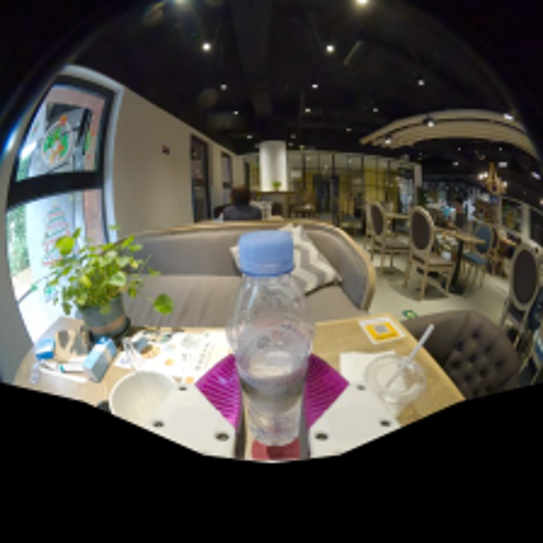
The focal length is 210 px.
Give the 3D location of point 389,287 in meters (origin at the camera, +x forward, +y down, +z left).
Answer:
(2.275, 0.203, -1.399)

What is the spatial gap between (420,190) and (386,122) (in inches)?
101.90

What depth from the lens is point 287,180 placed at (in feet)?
16.266

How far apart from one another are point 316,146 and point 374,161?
1909 mm

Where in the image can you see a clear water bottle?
(270, 340)

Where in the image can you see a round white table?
(437, 389)

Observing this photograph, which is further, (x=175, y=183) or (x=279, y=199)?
(x=279, y=199)

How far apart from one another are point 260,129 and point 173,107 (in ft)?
9.154

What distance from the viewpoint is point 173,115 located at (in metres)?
2.150

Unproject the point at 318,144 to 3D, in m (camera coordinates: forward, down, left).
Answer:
(5.024, -3.496, -1.273)

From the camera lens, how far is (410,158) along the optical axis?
4.607m

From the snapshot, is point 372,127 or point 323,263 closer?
point 323,263

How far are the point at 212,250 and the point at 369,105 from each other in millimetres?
4046

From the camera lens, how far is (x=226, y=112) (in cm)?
316.0

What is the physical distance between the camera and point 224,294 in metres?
1.149

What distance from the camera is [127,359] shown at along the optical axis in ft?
1.178

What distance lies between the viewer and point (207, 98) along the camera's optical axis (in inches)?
96.27

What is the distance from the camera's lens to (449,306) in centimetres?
168.0
